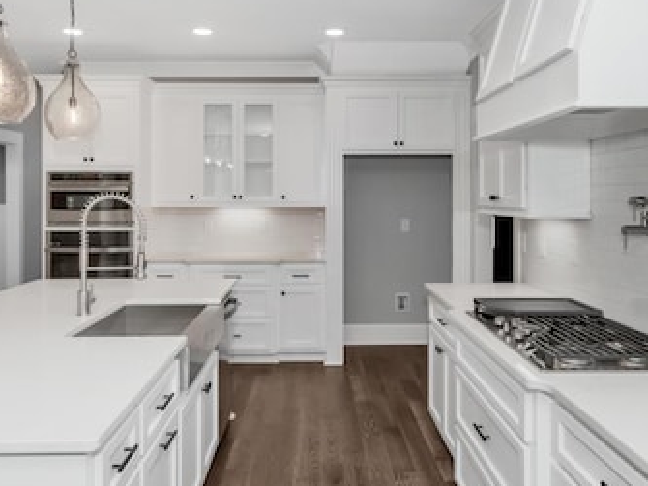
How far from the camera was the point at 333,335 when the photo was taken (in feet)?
17.2

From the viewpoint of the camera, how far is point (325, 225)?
209 inches

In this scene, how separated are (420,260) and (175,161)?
2.44 metres

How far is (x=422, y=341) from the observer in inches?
229

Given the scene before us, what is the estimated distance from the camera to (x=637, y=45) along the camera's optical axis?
1.71 meters

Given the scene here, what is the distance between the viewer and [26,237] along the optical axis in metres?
6.22

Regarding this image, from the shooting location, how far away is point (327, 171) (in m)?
5.08

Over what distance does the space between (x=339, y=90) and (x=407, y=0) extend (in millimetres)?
1408

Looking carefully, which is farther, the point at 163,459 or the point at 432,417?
the point at 432,417

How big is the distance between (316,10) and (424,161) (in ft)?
7.25

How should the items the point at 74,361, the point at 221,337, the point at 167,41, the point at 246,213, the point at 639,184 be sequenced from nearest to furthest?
the point at 74,361, the point at 639,184, the point at 221,337, the point at 167,41, the point at 246,213

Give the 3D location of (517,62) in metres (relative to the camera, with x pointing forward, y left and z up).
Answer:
(2.29, -0.74, 0.69)

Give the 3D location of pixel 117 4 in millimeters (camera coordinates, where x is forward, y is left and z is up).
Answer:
(3755, 1301, 1501)

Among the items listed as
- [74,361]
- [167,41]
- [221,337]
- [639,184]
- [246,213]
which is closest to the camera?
[74,361]

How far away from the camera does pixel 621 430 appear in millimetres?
1402

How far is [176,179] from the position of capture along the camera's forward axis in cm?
541

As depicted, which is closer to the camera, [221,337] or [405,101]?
[221,337]

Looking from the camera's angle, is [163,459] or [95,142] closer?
[163,459]

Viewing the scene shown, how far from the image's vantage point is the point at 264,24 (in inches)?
164

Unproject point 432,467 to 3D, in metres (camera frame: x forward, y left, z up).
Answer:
(3.26, -0.56, -1.15)

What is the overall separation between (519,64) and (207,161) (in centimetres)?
360

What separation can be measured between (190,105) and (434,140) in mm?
2163

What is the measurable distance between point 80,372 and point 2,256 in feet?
16.8
